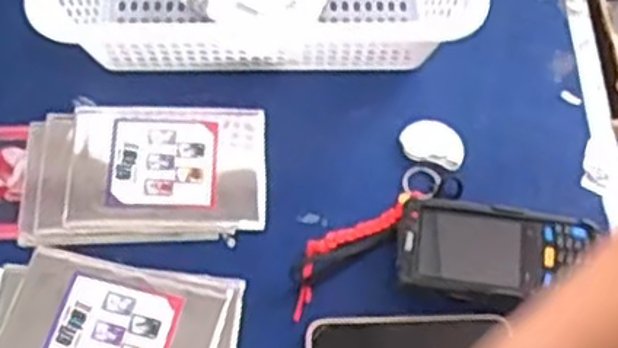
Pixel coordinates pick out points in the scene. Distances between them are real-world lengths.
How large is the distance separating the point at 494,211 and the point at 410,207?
0.065m

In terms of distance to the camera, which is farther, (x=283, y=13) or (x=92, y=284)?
(x=283, y=13)

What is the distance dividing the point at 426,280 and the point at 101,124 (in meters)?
0.295

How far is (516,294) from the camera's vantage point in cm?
68.3

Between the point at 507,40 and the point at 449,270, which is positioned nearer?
the point at 449,270

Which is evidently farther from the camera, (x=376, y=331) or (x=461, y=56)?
(x=461, y=56)

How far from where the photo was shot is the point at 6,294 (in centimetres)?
70.3

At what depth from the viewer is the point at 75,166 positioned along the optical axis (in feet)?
2.443

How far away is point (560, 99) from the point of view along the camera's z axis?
0.797 metres

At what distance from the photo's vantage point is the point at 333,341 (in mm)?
677

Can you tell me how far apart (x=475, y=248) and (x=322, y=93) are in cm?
19.3

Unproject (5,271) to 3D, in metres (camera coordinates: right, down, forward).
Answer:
(-0.230, 0.074, 0.711)

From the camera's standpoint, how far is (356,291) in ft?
2.332

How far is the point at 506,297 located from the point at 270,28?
298 millimetres

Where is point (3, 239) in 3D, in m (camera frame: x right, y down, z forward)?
(-0.236, 0.051, 0.726)

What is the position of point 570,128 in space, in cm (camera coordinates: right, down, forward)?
(22.3, -3.8, 78.5)

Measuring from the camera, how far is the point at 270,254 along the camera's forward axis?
0.722 meters

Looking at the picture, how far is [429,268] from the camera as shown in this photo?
0.686 metres

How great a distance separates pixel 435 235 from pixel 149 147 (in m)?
0.240

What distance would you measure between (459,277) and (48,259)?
0.311 meters

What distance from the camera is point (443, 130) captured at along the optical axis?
0.769 meters
